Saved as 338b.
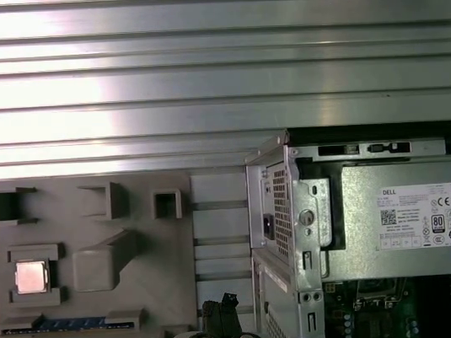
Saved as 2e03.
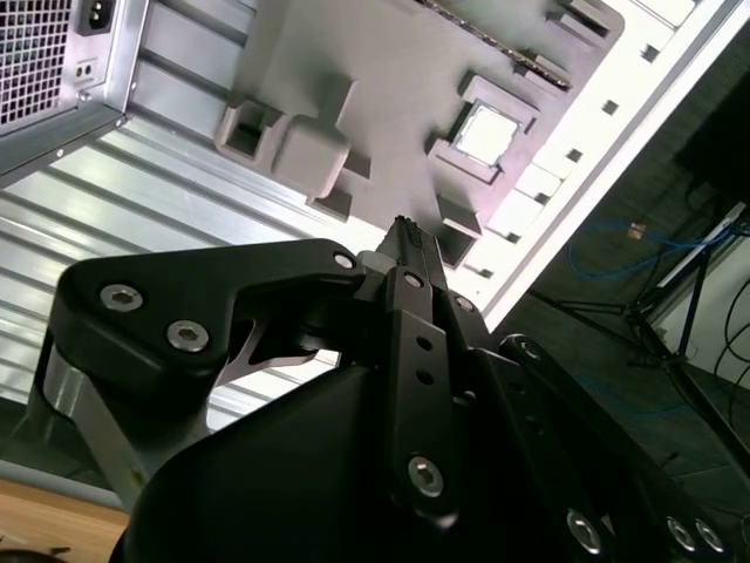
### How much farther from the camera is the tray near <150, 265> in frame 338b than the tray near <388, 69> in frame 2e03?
0.053 meters.

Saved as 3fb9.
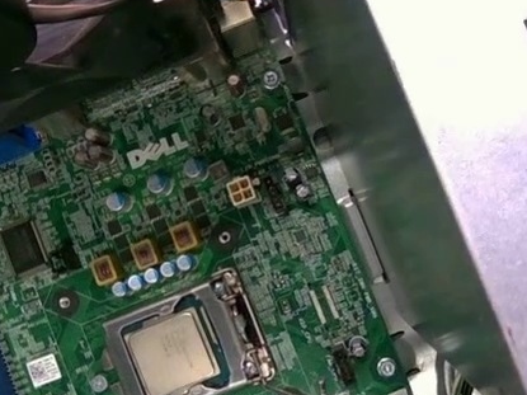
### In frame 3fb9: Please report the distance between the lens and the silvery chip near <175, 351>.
Approx. 0.210 meters.

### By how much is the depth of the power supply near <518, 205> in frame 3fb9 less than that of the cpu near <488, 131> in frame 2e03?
0.252 meters.

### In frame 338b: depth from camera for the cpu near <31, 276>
Approx. 0.353 meters.

